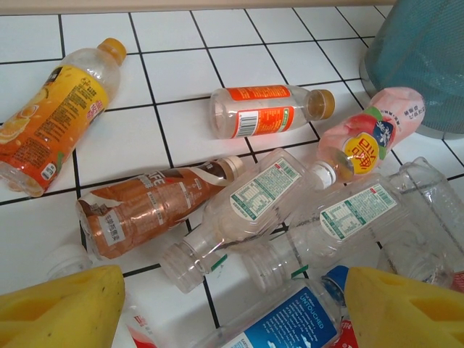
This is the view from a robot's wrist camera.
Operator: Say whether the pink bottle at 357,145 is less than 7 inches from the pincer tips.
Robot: no
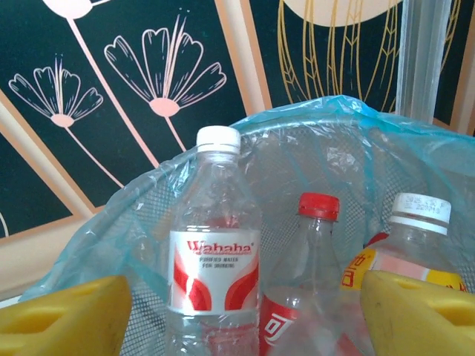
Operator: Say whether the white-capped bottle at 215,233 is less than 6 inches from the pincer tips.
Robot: yes
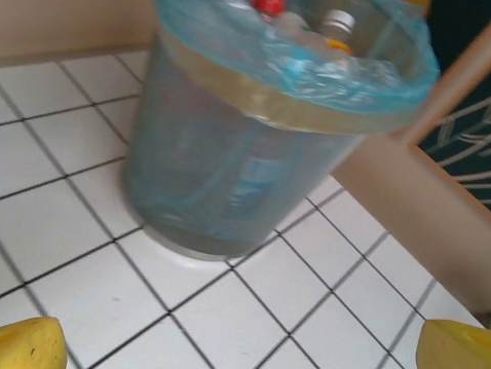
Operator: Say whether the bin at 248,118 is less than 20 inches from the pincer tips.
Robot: yes
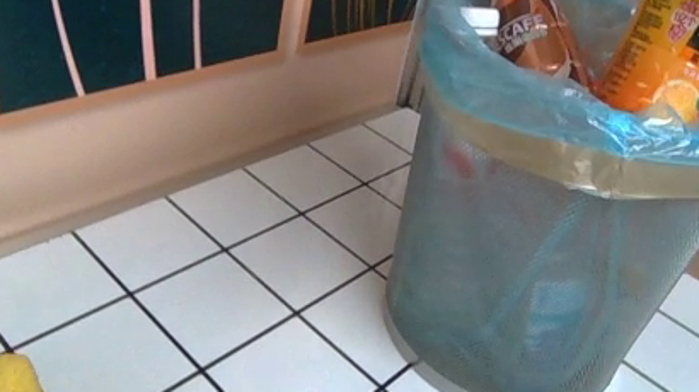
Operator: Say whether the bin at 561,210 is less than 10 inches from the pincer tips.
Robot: no
